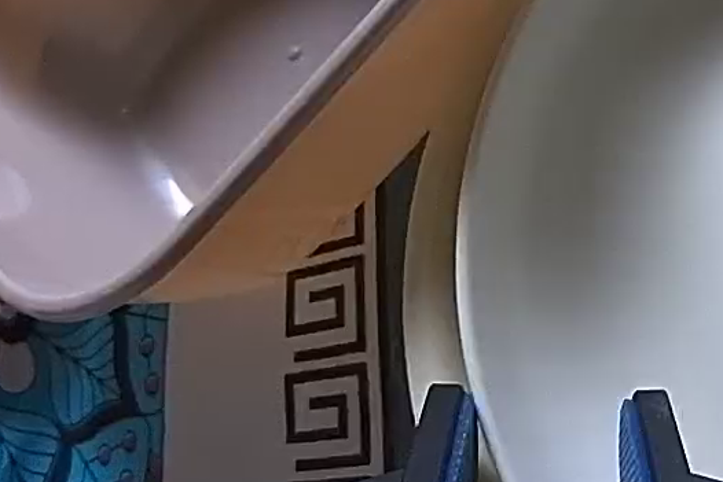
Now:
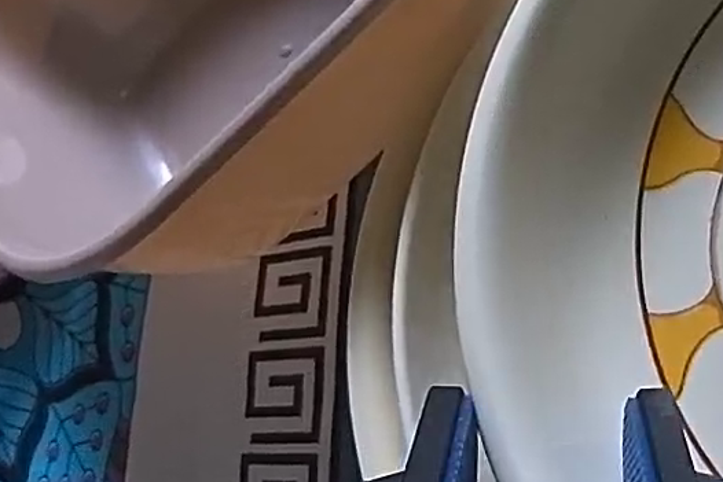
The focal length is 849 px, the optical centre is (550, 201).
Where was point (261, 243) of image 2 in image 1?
[289, 259]
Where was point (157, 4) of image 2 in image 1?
[150, 17]
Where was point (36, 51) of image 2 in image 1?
[27, 75]
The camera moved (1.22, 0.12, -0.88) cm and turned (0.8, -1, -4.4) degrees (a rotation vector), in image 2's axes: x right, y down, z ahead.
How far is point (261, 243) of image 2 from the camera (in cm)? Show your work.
Match in image 1: (289, 259)
Lens distortion: too large to triangulate
Depth by eye ≈ 17.4 cm
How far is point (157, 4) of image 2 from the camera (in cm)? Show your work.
Match in image 1: (150, 17)
Lens distortion: too large to triangulate
Depth by eye ≈ 23.3 cm
